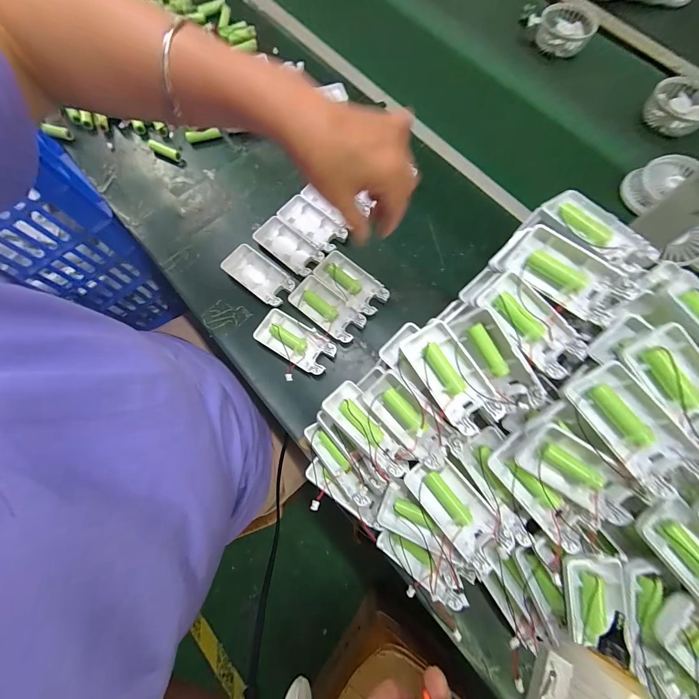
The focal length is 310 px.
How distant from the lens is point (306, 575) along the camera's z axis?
3.099 feet

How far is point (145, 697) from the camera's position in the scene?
0.179 metres

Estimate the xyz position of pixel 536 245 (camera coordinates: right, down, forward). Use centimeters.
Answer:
(16.4, -9.1, 27.1)

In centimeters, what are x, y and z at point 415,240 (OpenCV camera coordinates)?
(8.9, -14.6, 41.4)

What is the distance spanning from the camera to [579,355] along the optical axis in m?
0.257

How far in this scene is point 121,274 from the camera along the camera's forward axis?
0.524m

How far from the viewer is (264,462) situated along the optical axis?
16.55 inches

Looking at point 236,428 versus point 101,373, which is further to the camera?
point 236,428

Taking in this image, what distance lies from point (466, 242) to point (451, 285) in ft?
0.229

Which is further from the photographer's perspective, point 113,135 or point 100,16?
point 113,135

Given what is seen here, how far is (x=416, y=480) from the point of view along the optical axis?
0.290 metres

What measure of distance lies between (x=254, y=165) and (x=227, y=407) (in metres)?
0.352

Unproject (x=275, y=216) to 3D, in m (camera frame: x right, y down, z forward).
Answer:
(-0.099, -0.176, 0.409)

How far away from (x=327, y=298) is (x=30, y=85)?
0.937 feet

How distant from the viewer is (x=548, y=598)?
0.268 metres

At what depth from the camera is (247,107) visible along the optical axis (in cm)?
20.9

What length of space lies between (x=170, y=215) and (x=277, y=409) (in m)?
0.320

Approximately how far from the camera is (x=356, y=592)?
0.919 m

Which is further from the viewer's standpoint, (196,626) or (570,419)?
(196,626)

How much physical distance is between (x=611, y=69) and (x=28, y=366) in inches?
34.91

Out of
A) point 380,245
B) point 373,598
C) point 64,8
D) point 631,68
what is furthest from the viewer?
point 373,598

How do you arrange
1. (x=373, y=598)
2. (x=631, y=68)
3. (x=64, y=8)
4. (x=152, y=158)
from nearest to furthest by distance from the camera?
1. (x=64, y=8)
2. (x=152, y=158)
3. (x=631, y=68)
4. (x=373, y=598)

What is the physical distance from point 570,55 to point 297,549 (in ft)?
4.388
